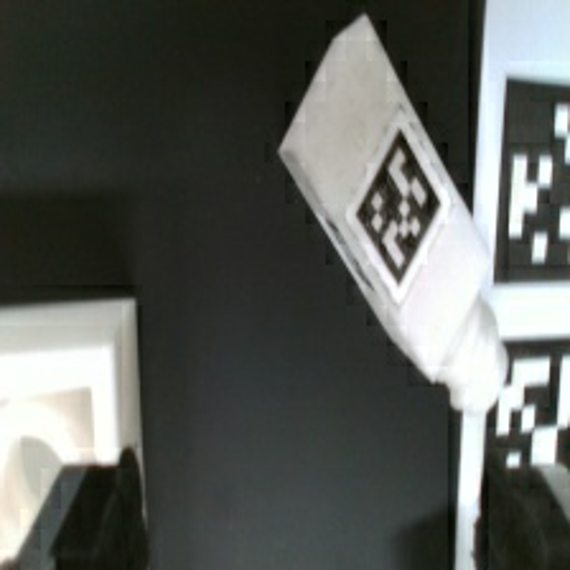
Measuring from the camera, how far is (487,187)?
6.36 inches

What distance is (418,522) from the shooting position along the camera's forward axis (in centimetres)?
17.1

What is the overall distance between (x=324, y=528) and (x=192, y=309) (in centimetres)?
7.3

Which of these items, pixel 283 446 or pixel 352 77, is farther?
pixel 283 446

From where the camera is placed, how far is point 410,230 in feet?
0.411

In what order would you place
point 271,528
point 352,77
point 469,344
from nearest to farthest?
point 352,77 → point 469,344 → point 271,528

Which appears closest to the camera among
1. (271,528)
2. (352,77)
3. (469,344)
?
(352,77)

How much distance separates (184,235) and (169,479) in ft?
0.170

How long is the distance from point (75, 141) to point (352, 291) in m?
0.102

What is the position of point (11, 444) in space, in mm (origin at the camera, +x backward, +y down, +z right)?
(-125, 29, -86)

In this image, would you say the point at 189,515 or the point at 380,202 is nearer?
the point at 380,202

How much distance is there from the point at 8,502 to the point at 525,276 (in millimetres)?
194

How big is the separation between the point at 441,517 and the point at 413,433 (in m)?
0.026

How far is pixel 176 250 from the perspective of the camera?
0.142m

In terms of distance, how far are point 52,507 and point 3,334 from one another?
0.065 metres

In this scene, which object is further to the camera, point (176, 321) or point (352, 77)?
point (176, 321)

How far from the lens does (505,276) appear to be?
0.548ft

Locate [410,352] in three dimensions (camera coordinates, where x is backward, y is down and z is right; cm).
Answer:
(-13.4, 1.4, 4.1)

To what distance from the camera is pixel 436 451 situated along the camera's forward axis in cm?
16.9

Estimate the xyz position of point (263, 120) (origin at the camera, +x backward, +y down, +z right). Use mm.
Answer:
(-143, -32, -9)

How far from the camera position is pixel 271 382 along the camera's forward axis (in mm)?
153

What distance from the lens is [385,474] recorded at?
0.166 m

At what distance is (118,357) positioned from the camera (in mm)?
116
